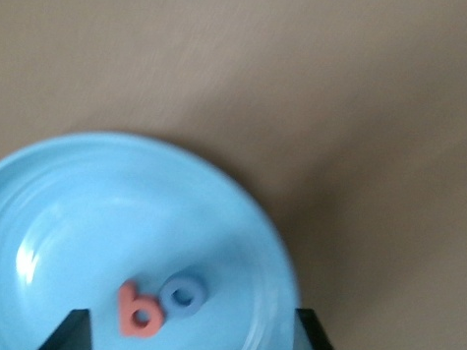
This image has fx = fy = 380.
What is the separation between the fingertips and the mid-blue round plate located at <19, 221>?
approximately 11.7 centimetres
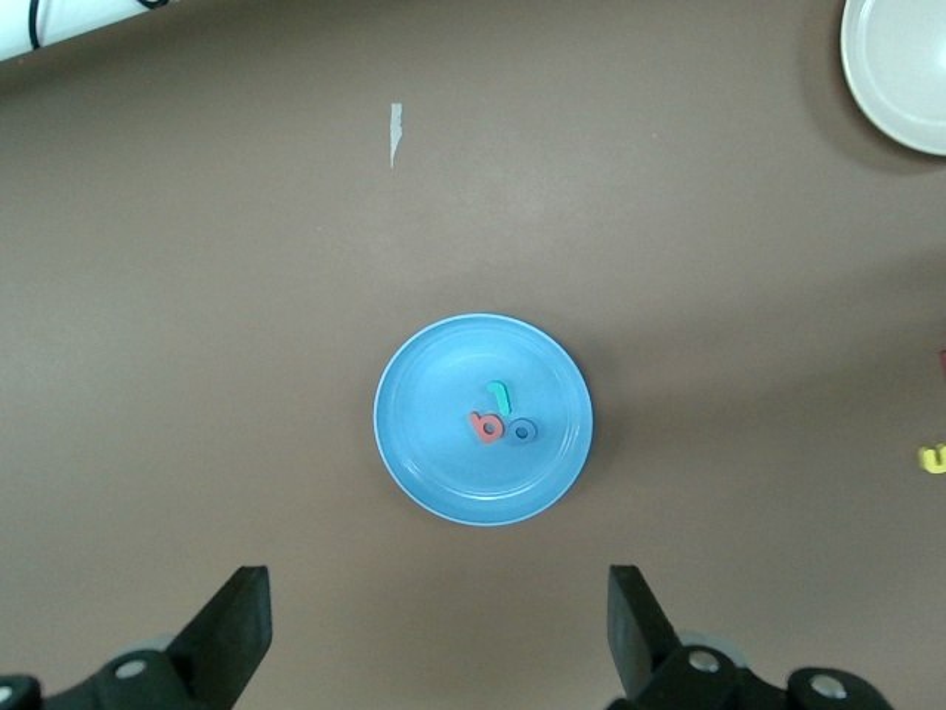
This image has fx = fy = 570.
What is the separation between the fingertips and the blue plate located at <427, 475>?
approximately 38.0 centimetres
